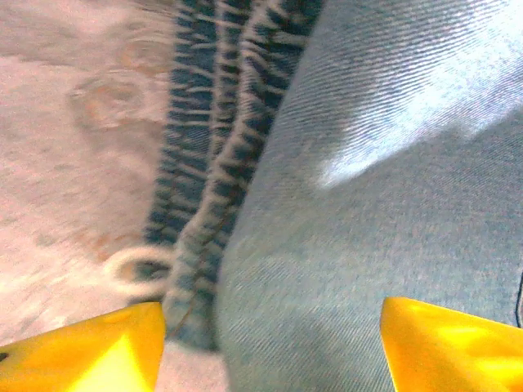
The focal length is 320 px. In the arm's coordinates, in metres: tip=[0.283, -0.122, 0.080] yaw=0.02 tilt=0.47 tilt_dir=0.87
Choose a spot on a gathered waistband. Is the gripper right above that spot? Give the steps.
Gathered waistband: pixel (205, 163)
Where the gripper would land: (243, 280)
Error right in the picture ≈ -0.010 m
Error up in the picture ≈ 0.044 m
Picture right, in the arm's axes = (cos(yaw), sin(yaw)) = (cos(0.02), sin(0.02)) = (1.000, 0.020)
Picture up, in the arm's axes = (-sin(yaw), cos(yaw)) = (-0.020, 1.000)
Move = error right * picture right + error up * picture up = -0.010 * (1.000, 0.020) + 0.044 * (-0.020, 1.000) = (-0.011, 0.044) m
Goal = tip + move = (0.283, -0.122) + (-0.011, 0.044) = (0.272, -0.078) m
Length of the move = sqrt((-0.011)^2 + 0.044^2) = 0.045 m
Lined up (within 0.02 m)? 0.045 >= 0.02, so no
